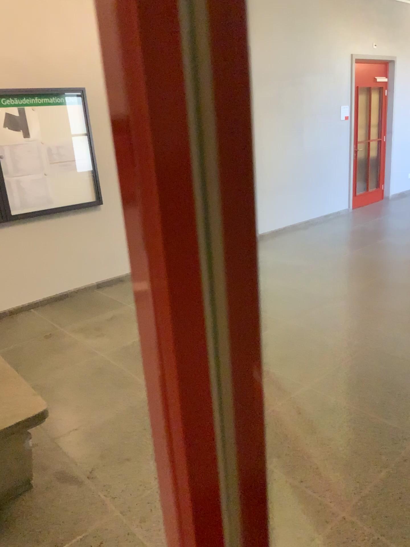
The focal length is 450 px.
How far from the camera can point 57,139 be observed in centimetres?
434

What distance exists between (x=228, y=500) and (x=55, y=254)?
4.48 m

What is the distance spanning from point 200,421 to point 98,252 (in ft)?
15.4

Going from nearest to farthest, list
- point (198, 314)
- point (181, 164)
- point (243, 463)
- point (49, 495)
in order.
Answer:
point (181, 164) < point (198, 314) < point (243, 463) < point (49, 495)

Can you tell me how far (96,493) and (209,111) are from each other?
2196 millimetres

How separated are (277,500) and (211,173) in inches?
75.7

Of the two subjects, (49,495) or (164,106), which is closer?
(164,106)

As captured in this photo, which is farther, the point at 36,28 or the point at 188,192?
the point at 36,28

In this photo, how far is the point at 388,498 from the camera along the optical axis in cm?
189

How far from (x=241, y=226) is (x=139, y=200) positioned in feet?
0.40

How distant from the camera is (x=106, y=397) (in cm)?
283

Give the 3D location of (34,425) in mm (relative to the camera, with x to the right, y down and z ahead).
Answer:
(-749, 694, 2002)

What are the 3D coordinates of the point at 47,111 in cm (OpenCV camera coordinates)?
(-147, -146, 424)

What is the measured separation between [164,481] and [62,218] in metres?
4.36

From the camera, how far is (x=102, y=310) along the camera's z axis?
14.0 ft

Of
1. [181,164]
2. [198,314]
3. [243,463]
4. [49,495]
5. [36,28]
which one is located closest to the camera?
[181,164]

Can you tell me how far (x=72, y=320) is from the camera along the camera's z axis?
13.3 ft

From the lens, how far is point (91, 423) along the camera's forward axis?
2.58 m

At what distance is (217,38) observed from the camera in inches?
8.9

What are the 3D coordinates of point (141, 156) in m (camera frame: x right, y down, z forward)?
(-0.04, -0.07, 0.27)

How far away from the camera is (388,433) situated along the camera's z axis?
223 centimetres

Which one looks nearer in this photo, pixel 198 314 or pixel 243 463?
pixel 198 314

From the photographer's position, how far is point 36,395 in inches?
84.7
